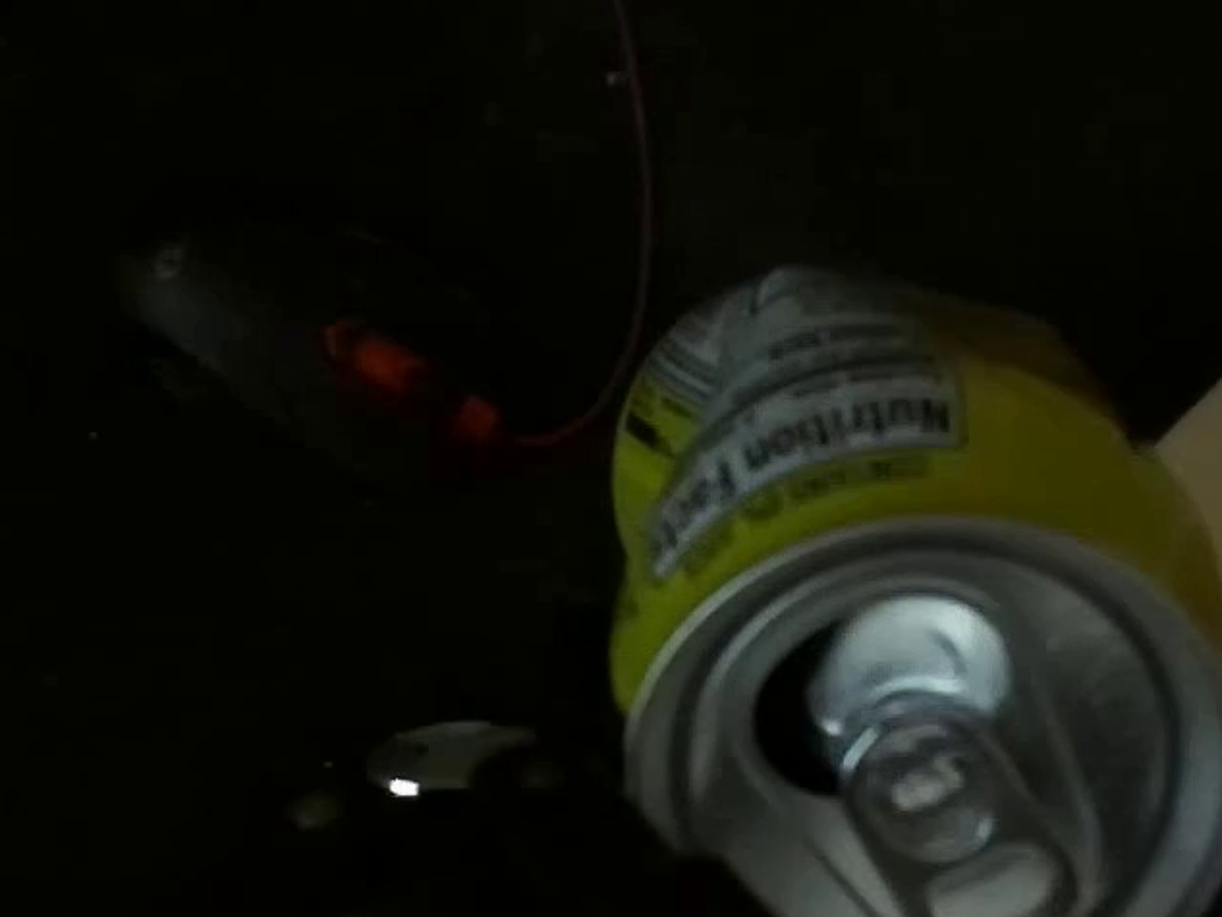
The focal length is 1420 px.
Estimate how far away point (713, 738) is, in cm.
13.5
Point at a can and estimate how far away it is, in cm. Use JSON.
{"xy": [927, 692], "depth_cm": 13.4}
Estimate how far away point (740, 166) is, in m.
0.447
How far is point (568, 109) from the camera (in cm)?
43.5
